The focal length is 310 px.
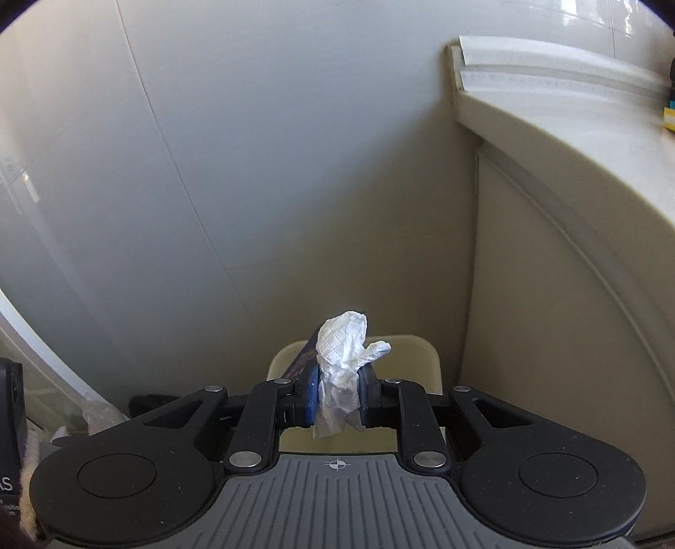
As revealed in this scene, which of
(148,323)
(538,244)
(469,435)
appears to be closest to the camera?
(469,435)

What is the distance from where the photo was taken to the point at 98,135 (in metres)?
0.264

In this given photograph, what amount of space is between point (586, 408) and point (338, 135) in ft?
1.077

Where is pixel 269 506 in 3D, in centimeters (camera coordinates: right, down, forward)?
(-1.2, 3.7, 4.5)

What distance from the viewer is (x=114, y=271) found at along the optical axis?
40.2 cm

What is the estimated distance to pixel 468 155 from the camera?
0.306 m

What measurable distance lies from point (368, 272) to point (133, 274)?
1.153 ft

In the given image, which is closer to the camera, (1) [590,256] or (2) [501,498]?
(2) [501,498]

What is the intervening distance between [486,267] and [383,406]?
1.054ft

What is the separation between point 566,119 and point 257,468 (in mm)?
263

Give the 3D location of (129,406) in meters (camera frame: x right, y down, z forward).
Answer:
(-0.551, 0.295, 0.655)

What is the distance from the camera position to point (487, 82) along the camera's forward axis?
0.236m

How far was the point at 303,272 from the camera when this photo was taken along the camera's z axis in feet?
1.343

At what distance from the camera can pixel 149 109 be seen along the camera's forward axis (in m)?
0.257

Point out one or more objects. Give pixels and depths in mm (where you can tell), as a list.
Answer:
- bin (426, 359): 357 mm
- countertop (591, 139): 128 mm
- crumpled white tissue (344, 363)

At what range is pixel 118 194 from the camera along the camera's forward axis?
32.1cm

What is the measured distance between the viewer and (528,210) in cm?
22.0

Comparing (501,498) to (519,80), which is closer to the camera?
(501,498)
